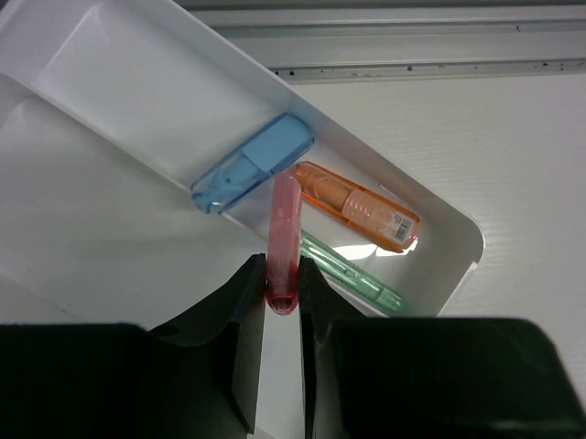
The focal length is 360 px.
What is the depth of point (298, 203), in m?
0.15
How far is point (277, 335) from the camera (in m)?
0.22
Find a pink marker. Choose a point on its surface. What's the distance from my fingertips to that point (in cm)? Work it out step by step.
Where the fingertips would meet: at (280, 264), depth ≈ 14.9 cm
Pink marker: at (286, 219), depth ≈ 14.3 cm
Ahead = object depth - fingertip depth = 14.3 - 14.9 = -0.6 cm
Right of the fingertips ≈ 0.3 cm
Down from the fingertips ≈ -1.9 cm
Distance = √(ahead² + right² + down²) = √((-0.6)² + 0.3² + (-1.9)²) = 2.0 cm
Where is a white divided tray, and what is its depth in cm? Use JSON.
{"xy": [116, 87], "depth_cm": 20.7}
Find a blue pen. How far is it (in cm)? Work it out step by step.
Location: (271, 150)
Edges: (198, 205), (304, 124)
Apparent size = √((304 - 198)² + (205 - 124)²) = 133 px
Real size ≈ 7.7 cm
Depth = focal length × real size / apparent size = 360 × 7.7 / 133 = 20.8 cm
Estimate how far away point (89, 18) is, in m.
0.20
